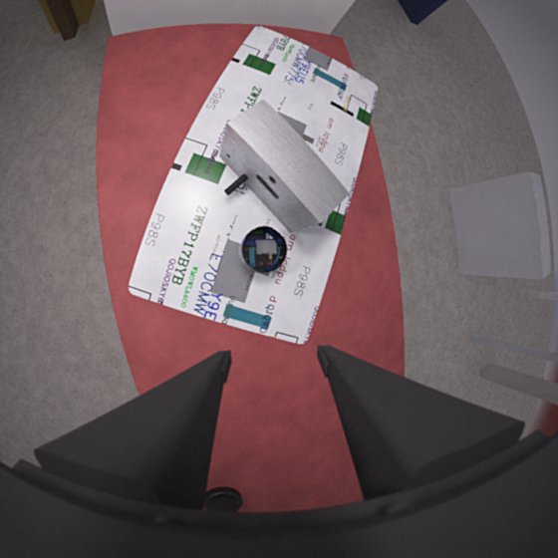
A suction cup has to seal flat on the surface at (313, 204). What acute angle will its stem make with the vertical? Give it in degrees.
1
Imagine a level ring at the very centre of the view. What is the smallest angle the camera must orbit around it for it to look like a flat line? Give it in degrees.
72
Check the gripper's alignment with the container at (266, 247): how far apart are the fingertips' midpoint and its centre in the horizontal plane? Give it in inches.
3.7
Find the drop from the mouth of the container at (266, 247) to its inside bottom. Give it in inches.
1.7
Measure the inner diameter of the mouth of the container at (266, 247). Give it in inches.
2.8
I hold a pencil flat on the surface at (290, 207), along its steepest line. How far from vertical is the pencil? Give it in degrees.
0
